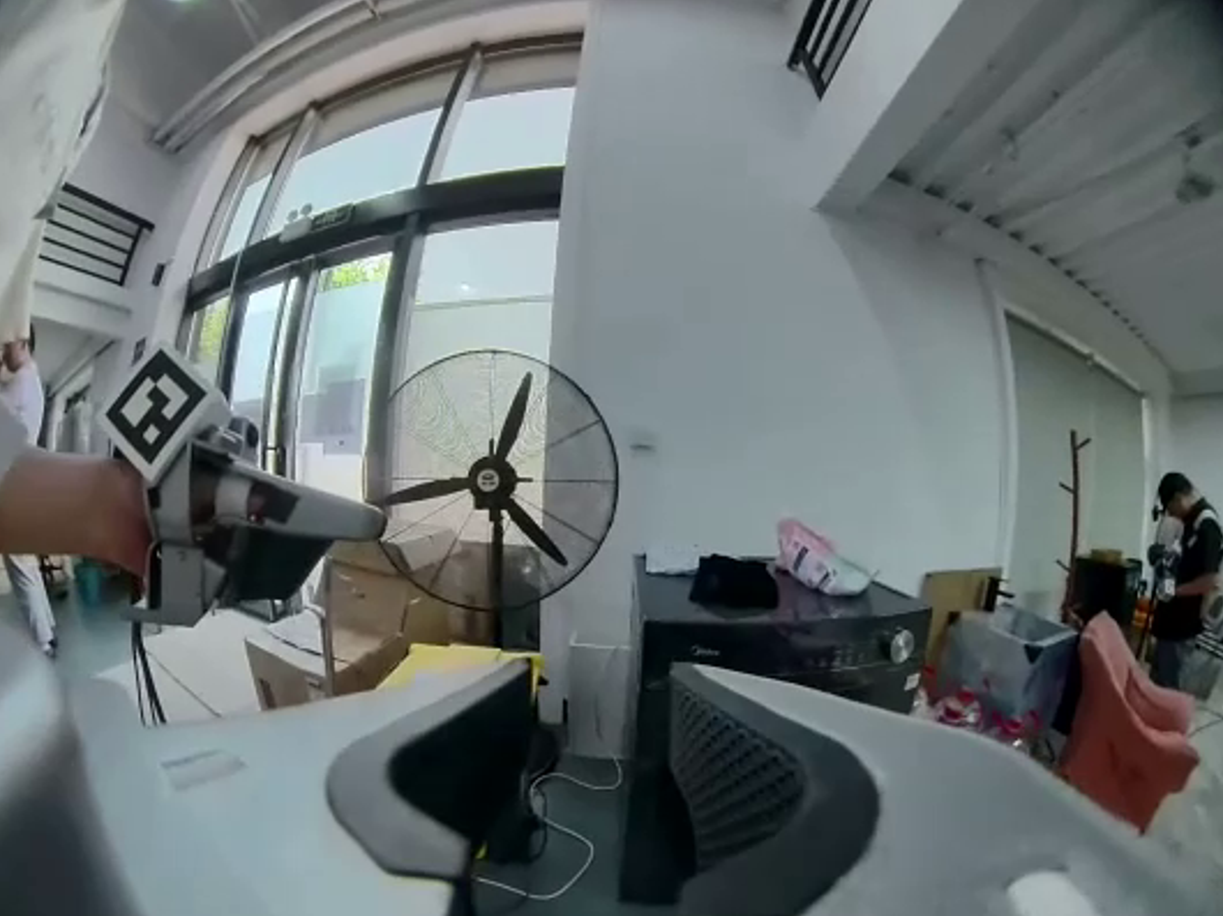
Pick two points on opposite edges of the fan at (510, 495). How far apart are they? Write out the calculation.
Physical span: about 75.1 cm
Opposite edges: (391, 405), (592, 556)
Span in the image = sqrt((592 - 391)^2 + (556 - 405)^2) = 251 px
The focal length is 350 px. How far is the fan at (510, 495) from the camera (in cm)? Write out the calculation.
Depth = focal length * physical span / span in the image = 350 * 75.1 / 251 = 104.7 cm
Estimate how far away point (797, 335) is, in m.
1.200
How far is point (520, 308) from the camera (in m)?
1.533
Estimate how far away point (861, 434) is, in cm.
120.9
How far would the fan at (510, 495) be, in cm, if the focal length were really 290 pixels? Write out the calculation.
Depth = focal length * physical span / span in the image = 290 * 75.1 / 251 = 86.8 cm
